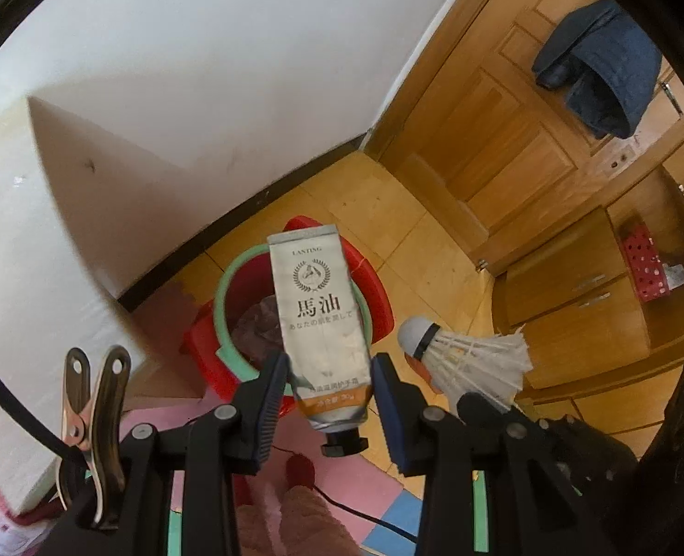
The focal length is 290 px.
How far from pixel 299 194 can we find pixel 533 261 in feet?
3.746

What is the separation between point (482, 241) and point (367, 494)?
4.073ft

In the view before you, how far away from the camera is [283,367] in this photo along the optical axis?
0.107 meters

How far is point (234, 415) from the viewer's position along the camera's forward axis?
73 mm

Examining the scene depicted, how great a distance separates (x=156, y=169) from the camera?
47.1 centimetres

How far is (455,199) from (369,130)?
0.561 m

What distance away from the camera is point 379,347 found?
100.7 cm

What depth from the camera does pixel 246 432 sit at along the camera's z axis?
0.070 meters

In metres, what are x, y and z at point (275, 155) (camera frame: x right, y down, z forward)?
(-0.214, -0.405, 0.848)

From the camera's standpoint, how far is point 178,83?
34.7 centimetres

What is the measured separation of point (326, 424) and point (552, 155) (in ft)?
4.036

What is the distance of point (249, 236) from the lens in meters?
1.006

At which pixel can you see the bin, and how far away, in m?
(220, 303), 0.381 m

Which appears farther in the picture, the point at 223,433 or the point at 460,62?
the point at 460,62

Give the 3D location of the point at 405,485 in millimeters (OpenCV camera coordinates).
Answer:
(249, 768, 830)

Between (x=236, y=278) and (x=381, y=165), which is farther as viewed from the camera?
(x=381, y=165)

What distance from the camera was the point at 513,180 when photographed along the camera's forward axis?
39.50 inches

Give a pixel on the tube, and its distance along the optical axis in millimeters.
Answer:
(321, 326), 121 millimeters

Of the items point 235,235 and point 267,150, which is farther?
point 235,235
